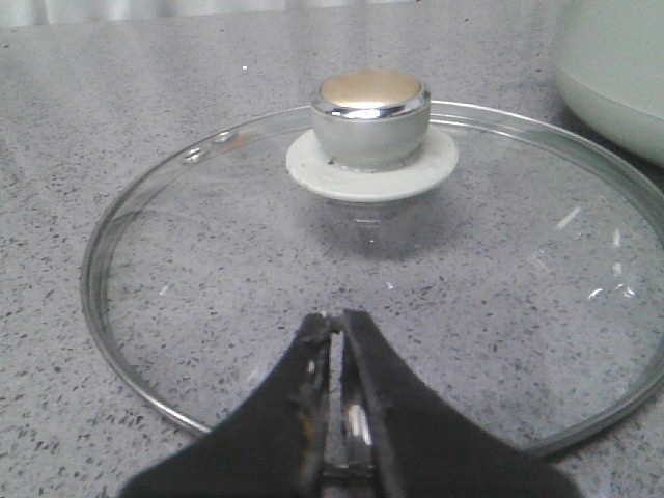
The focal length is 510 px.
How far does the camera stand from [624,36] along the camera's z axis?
22.2 cm

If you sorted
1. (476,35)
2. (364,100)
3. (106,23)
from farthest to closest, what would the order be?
1. (106,23)
2. (476,35)
3. (364,100)

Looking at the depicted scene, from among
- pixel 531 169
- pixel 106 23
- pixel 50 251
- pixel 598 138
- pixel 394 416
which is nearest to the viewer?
pixel 394 416

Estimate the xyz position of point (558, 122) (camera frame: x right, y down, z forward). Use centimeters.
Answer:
(13.4, -6.3, 30.7)

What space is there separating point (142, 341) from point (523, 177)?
0.190m

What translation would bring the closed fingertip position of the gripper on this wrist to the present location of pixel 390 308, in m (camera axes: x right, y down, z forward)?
(0.022, -0.004, 0.071)

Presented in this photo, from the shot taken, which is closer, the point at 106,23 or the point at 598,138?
the point at 598,138

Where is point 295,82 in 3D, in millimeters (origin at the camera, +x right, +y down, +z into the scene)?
(-29, -112, 395)

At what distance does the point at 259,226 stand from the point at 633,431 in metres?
0.160

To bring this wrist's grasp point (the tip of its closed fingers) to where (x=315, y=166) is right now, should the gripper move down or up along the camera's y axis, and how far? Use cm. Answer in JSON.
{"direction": "up", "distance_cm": 5.7}

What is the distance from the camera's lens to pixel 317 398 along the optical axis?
0.078 m

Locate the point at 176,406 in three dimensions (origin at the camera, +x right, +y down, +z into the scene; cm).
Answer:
(-4.8, 5.5, 15.8)

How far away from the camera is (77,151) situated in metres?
0.314

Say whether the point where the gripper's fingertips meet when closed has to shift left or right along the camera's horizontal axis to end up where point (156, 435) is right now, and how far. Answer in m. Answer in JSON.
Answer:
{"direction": "left", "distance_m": 0.051}

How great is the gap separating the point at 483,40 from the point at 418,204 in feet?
0.913

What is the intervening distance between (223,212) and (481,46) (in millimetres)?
305

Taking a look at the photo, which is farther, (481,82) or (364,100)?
(481,82)

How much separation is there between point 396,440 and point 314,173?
0.138 m

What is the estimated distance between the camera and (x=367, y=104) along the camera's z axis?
0.594 feet

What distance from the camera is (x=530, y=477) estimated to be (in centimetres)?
5.3

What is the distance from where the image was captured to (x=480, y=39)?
45.8 centimetres

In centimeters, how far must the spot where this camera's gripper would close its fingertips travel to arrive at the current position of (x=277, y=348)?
6.2

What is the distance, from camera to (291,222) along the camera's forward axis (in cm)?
23.7

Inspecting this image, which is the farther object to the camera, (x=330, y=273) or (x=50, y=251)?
(x=50, y=251)

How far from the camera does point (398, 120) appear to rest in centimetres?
17.8

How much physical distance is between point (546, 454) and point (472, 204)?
125 millimetres

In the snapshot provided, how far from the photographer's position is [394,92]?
18.7 centimetres
